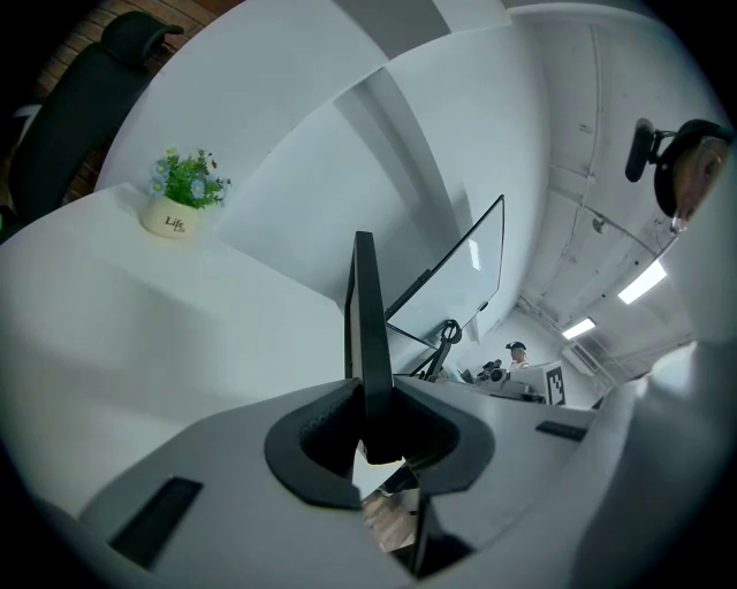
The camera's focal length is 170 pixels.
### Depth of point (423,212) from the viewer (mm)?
Point (423,212) sits about 907 millimetres away.

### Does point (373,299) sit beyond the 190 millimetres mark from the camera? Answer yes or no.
no

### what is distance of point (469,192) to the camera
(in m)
Approximately 0.783 metres.

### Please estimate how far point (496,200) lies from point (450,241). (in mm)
Roughly 417 millimetres.

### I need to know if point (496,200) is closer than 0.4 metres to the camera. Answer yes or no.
no

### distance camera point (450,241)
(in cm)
The camera is 110.0 centimetres from point (450,241).

